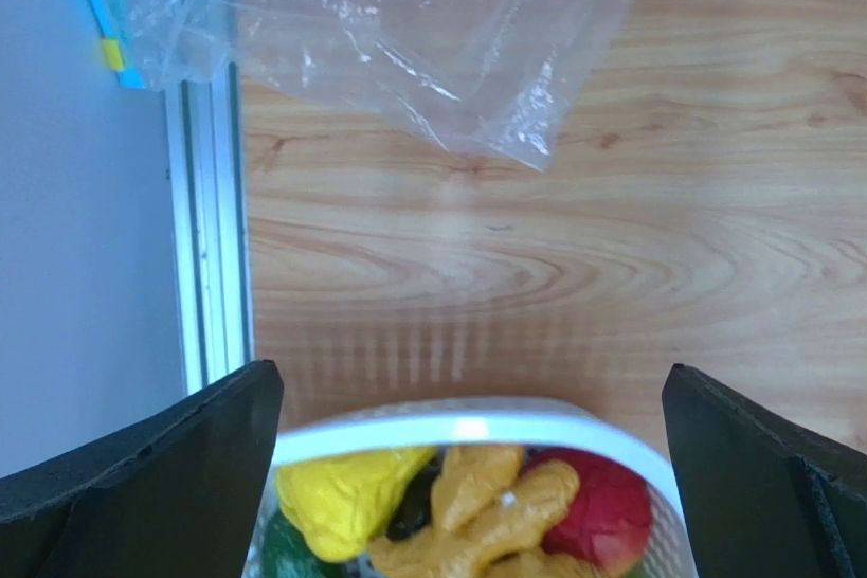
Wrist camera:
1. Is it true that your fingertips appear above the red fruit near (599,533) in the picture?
Yes.
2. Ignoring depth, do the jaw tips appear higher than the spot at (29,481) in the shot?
Yes.
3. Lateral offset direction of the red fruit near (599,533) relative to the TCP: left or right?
Right, I think.
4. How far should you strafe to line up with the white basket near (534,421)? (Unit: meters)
Looks like 0.023 m right.
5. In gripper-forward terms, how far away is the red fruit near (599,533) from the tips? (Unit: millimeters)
31 mm along the approach axis.
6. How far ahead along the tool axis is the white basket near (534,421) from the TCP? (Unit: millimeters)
Around 52 mm forward.
